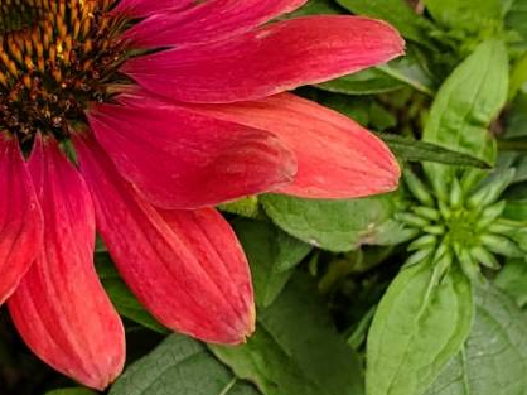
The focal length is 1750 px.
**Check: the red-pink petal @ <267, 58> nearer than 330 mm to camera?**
yep

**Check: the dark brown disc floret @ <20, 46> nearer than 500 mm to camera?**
yep

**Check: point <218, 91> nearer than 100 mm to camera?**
nope

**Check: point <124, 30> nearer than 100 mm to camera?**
nope

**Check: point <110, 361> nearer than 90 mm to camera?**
nope

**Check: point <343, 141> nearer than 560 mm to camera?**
yep

